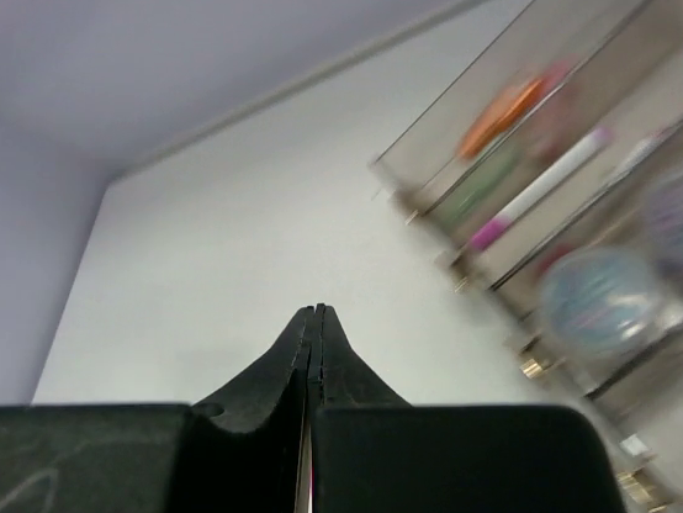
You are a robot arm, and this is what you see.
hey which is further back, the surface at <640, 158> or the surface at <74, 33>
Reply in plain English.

Looks like the surface at <74, 33>.

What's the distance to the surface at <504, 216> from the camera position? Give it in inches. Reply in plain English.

It's roughly 14.4 inches from the lens.

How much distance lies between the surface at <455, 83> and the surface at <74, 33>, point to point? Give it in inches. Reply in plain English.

About 22.0 inches, straight-line.

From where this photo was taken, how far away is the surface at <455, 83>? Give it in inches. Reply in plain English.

That's 14.9 inches.

